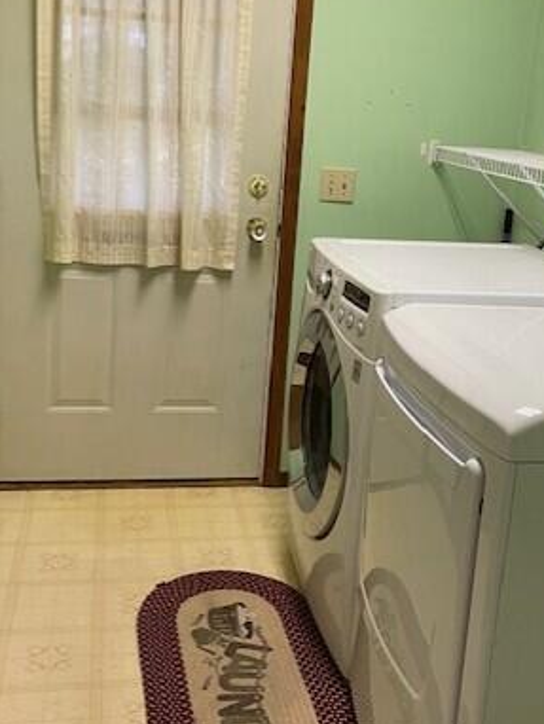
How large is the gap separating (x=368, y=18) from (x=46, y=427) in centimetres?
169

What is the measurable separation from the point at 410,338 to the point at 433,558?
0.39m

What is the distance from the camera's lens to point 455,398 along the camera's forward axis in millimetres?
1330

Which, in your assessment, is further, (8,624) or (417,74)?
(417,74)

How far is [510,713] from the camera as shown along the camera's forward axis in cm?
134

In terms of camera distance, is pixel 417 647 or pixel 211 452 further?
pixel 211 452

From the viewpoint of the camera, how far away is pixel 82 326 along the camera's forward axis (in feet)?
9.25

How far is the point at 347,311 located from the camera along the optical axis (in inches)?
76.8

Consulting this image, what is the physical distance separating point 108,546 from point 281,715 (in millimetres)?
841

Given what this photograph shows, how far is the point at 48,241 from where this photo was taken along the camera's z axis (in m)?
2.70

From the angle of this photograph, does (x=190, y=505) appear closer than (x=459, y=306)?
No

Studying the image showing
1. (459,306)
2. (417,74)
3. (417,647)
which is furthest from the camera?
(417,74)

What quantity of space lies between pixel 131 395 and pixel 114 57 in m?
1.09

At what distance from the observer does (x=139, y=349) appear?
9.45ft

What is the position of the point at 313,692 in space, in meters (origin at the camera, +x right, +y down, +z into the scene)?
(0.10, 0.76, 2.09)

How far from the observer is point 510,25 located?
9.08 feet

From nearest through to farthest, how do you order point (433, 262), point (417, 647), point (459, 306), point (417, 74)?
point (417, 647)
point (459, 306)
point (433, 262)
point (417, 74)

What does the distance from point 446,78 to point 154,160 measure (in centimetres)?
100

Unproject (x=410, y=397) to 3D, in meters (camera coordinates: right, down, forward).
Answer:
(0.24, 0.06, 1.55)

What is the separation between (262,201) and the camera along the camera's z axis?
280 centimetres

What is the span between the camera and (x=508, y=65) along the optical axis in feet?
9.20

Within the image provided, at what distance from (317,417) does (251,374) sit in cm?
75

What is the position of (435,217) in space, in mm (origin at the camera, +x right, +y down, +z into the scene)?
(553, -493, 2921)
